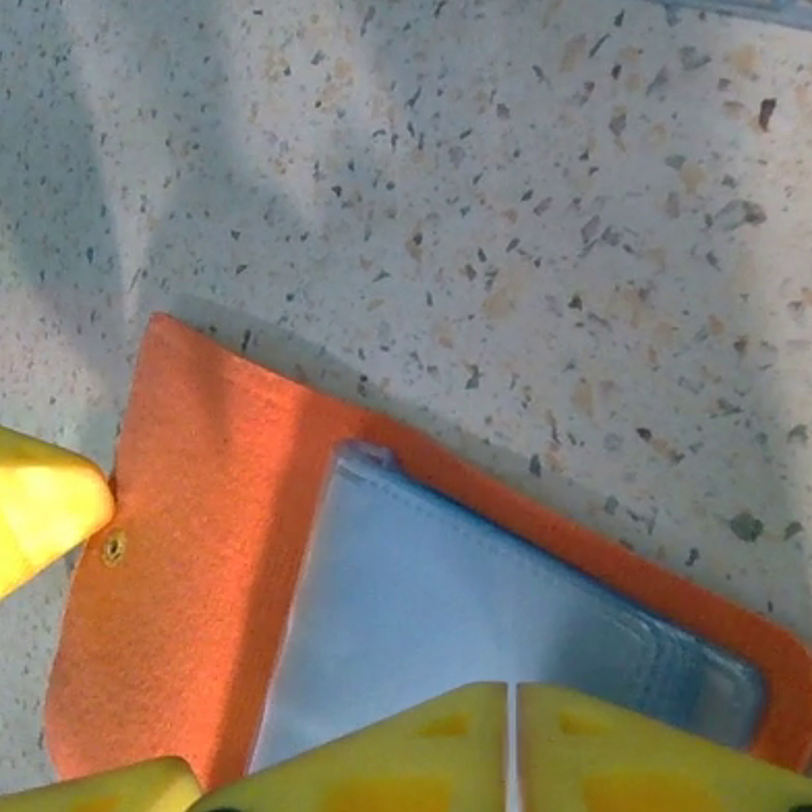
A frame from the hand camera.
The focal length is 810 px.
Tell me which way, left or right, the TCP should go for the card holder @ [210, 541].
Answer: Left
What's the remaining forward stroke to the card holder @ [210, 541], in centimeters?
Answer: 5.9 cm
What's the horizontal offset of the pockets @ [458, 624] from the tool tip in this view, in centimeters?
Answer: Left: 0.7 cm
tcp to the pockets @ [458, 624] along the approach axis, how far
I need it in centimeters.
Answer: 2.1 cm
